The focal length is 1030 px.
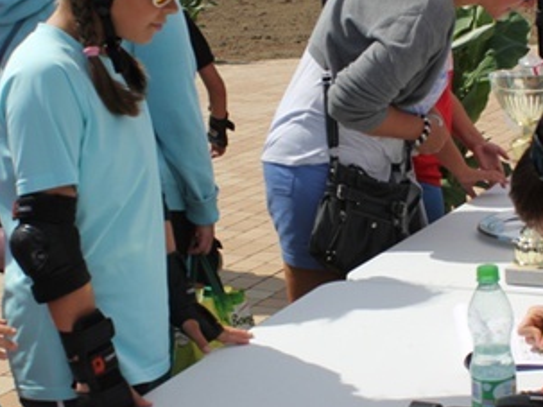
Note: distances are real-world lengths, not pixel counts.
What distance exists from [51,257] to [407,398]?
765 mm

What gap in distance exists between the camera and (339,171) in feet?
9.78

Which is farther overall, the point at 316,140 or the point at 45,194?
the point at 316,140

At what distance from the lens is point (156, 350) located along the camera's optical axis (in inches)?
87.8

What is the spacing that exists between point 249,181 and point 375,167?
5.12 m

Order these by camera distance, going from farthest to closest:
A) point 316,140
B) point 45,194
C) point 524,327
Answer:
point 316,140
point 524,327
point 45,194

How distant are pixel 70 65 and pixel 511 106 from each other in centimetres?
164

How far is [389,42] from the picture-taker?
2.71 metres

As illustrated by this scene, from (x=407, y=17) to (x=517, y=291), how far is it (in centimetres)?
78

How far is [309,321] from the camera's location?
2.57 m

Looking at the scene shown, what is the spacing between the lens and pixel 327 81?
2964mm

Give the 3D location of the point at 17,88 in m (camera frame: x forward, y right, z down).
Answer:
(1.96, -0.47, -0.22)

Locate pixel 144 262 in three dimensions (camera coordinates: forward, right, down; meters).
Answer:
(2.17, -0.26, 0.12)

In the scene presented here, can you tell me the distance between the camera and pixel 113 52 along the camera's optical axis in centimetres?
210

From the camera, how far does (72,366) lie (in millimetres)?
1978

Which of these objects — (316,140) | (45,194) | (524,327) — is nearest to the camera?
(45,194)

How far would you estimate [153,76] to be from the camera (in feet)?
9.09

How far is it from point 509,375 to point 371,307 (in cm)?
71

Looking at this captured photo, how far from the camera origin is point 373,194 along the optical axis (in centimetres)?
299

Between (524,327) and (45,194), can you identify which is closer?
(45,194)

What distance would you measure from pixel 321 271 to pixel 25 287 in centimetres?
128

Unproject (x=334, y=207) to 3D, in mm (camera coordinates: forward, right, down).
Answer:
(2971, 182, 10)
